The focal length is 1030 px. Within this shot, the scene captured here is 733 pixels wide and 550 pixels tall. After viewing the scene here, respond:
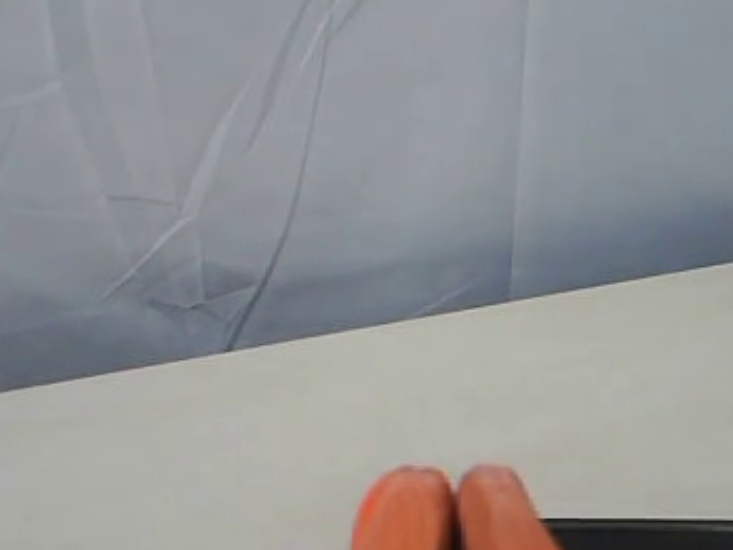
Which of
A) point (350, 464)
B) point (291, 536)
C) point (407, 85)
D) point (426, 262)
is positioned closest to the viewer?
point (291, 536)

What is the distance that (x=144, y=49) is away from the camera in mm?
660

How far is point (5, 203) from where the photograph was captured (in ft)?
2.248

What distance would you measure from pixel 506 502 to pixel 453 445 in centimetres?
52.0

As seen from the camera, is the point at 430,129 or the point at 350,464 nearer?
the point at 350,464

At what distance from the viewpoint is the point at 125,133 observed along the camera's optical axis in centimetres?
68.5

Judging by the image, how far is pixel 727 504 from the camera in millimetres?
570

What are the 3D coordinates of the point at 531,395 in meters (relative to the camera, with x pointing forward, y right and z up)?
(0.661, 0.107, -0.077)

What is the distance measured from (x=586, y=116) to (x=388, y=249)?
0.594 ft

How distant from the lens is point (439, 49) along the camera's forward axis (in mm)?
714

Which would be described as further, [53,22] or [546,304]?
[546,304]

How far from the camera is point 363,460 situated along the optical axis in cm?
60.6

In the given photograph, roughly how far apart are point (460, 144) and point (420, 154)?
0.103ft

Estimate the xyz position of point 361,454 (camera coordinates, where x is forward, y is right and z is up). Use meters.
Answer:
(0.612, -0.003, -0.105)

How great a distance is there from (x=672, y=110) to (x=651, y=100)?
0.024 meters

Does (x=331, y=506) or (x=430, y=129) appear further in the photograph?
(x=430, y=129)

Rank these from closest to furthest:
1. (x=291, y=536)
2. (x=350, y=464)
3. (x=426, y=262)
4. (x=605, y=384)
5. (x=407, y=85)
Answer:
1. (x=291, y=536)
2. (x=350, y=464)
3. (x=605, y=384)
4. (x=407, y=85)
5. (x=426, y=262)

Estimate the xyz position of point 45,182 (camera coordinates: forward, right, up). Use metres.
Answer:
(0.686, -0.205, 0.060)

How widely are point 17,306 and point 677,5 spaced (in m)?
0.513

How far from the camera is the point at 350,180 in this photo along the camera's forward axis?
748 millimetres

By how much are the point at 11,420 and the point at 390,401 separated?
0.228 metres

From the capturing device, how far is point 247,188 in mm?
728

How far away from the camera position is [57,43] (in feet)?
2.110
